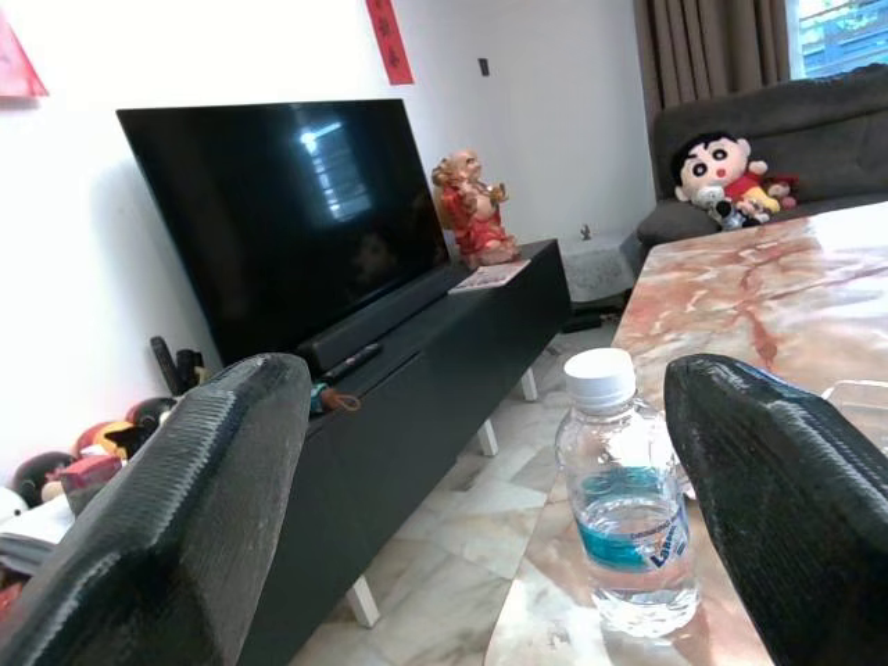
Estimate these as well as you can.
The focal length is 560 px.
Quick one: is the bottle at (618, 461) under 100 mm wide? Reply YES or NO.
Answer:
YES
